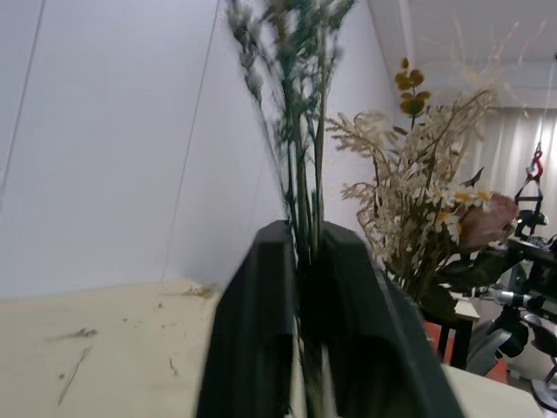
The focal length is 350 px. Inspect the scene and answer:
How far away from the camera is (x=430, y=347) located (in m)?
0.06

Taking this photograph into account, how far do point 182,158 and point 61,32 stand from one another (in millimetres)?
326

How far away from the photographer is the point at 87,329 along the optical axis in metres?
0.48

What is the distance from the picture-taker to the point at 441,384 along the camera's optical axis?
0.06 metres

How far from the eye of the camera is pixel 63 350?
42.0 cm

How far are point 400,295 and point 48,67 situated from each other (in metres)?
0.64

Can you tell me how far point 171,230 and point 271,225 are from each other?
755 mm

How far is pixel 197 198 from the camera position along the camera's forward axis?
0.84 metres

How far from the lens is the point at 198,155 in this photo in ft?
2.72

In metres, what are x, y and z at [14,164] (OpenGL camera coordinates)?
(-0.396, 0.070, -0.509)

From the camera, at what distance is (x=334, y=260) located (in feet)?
0.23

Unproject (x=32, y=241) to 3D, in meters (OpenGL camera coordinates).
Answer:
(-0.394, -0.050, -0.545)

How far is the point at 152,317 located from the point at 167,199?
0.933ft

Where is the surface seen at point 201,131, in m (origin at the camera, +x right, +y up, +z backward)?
(-0.185, 0.191, -0.825)

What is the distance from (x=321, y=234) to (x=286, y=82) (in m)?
0.04

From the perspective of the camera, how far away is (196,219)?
85.0 cm

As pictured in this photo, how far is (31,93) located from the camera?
0.51m
